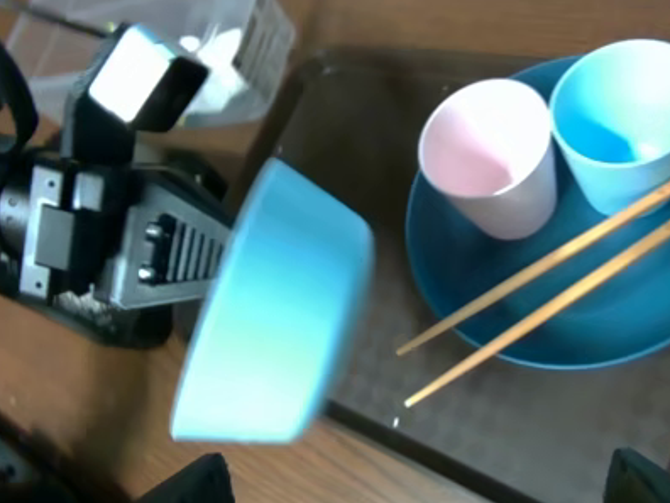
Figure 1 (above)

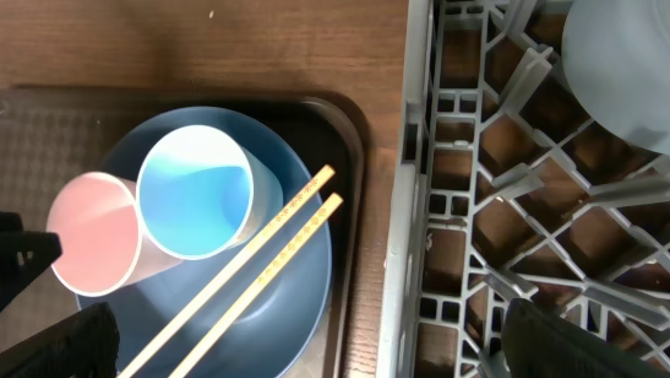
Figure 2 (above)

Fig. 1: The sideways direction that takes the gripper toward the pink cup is right.
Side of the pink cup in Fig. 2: left.
